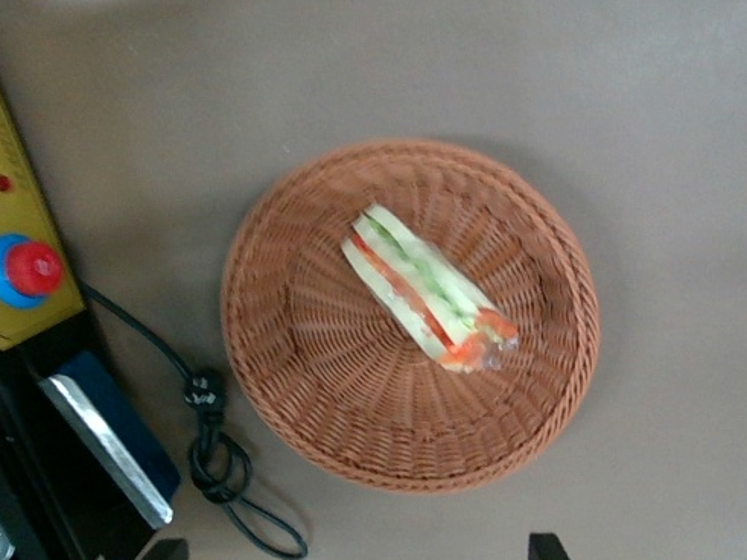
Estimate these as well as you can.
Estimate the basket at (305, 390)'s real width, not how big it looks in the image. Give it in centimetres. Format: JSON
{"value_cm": 29.3}
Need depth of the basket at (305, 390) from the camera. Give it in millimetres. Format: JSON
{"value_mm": 520}
